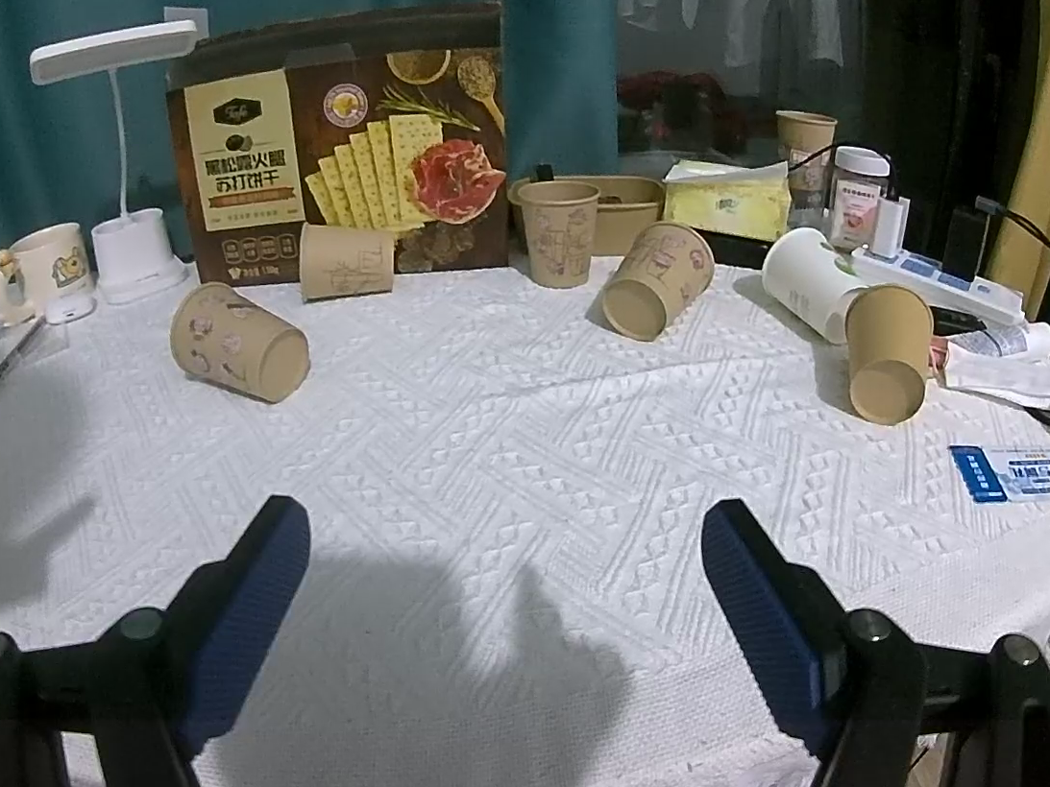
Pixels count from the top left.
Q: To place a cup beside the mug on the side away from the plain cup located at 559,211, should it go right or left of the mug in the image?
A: left
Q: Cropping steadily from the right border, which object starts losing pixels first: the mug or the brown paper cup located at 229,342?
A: the brown paper cup
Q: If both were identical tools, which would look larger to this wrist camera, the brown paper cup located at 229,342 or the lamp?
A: the brown paper cup
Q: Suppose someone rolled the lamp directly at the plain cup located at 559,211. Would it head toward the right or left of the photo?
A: right
